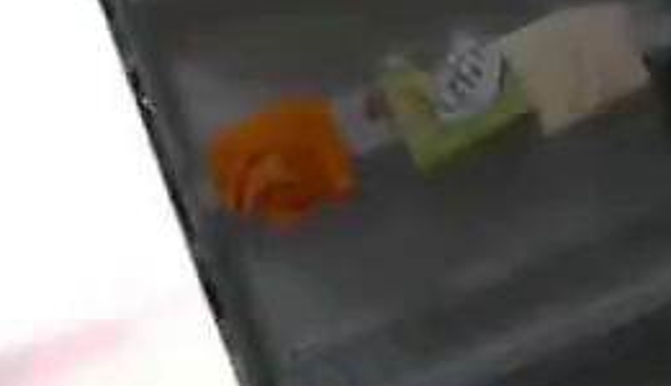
(1) is the camera less than 4 meters away from the surface at (x=73, y=104)
A) Yes
B) No
Solution: A)
(2) How much distance separates the camera from the surface at (x=399, y=243)?
A) 2.52 meters
B) 1.55 meters
Solution: B)
(3) I want to know how far the surface at (x=73, y=104) is from the surface at (x=584, y=250).
A) 1.02 meters
B) 0.17 meters
C) 0.56 meters
D) 0.31 meters
Solution: A)
(4) Give the 3D distance separating the surface at (x=152, y=101) and the surface at (x=399, y=243).
A) 0.63 meters
B) 2.83 meters
C) 1.34 meters
Solution: A)
(5) The surface at (x=152, y=101) is how far from the camera?
A) 0.33 meters
B) 1.88 meters
C) 1.05 meters
D) 0.59 meters
Solution: C)
(6) How far is the surface at (x=584, y=250) from where the picture was taken?
A) 1.52 meters
B) 2.40 meters
Solution: A)
